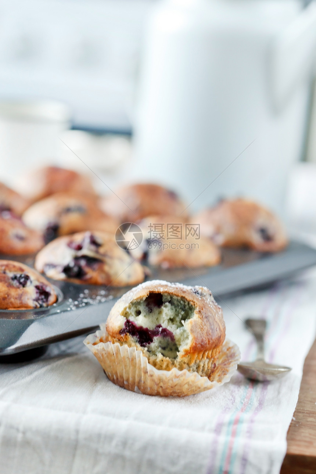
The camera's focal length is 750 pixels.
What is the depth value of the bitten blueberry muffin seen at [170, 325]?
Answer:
413 mm
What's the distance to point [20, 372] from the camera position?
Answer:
421 mm
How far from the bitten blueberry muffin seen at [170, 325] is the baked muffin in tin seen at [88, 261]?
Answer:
120 mm
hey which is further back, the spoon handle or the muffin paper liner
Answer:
The spoon handle
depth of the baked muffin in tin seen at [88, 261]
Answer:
514 mm
